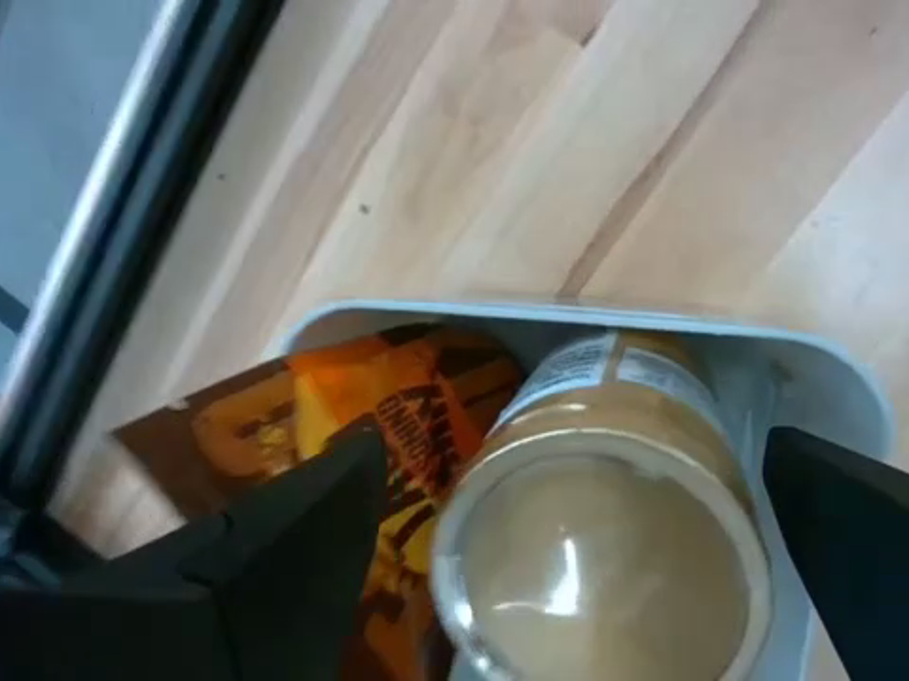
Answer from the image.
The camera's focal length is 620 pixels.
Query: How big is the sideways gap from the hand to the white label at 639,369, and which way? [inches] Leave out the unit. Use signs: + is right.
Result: 0.6
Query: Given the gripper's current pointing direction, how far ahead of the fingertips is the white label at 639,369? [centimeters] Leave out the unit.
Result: 2.2
